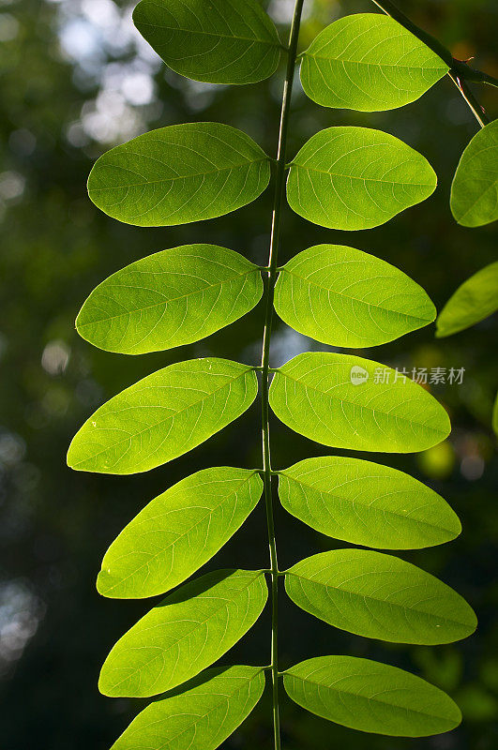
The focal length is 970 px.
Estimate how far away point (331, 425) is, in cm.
21.4
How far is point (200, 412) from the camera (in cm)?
21.3
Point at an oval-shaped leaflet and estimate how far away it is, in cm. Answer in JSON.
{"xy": [379, 598], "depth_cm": 20.6}
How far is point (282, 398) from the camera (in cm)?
22.1
